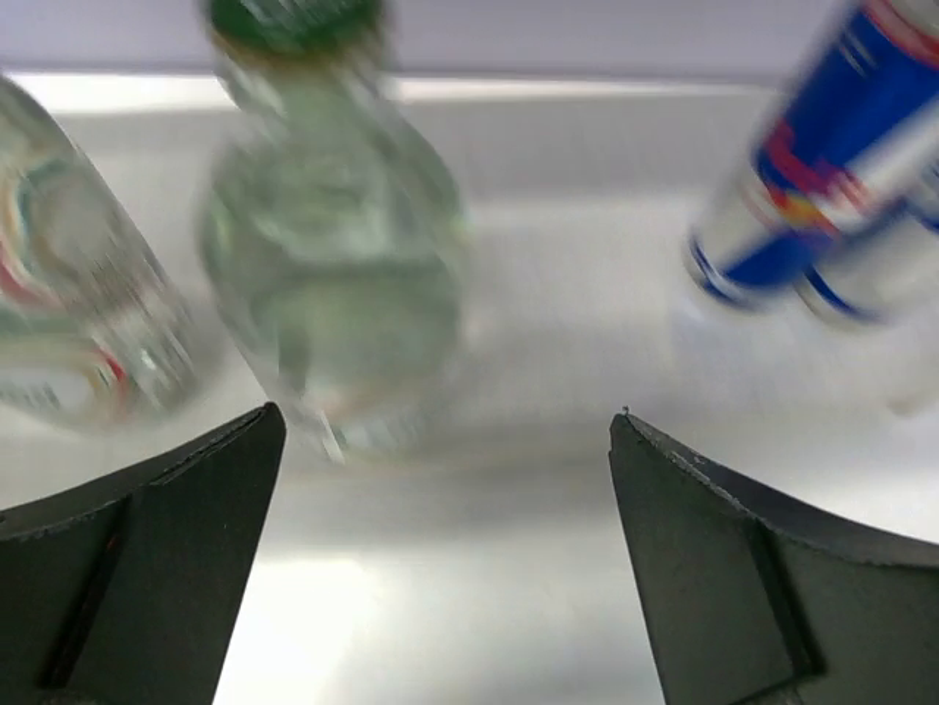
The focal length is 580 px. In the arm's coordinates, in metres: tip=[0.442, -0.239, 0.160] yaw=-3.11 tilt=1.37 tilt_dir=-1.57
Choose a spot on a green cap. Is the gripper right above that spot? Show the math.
Green cap: at (285, 28)
Where the gripper would land: (421, 532)
Gap right in the image ≈ -0.033 m
Gap up in the image ≈ 0.033 m
Image right, in the arm's axes = (cos(yaw), sin(yaw)) = (cos(-3.11), sin(-3.11)) = (-1.000, -0.032)
Image up, in the arm's axes = (-sin(yaw), cos(yaw)) = (0.032, -1.000)
Move = gap right × image right + gap up × image up = -0.033 × (-1.000, -0.032) + 0.033 × (0.032, -1.000) = (0.034, -0.032) m
New position = tip + move = (0.442, -0.239) + (0.034, -0.032) = (0.476, -0.271) m
Distance to move = √(0.034² + (-0.032)²) = 0.047 m
Lined up (within 0.02 m)? 0.047 ≥ 0.02, so no
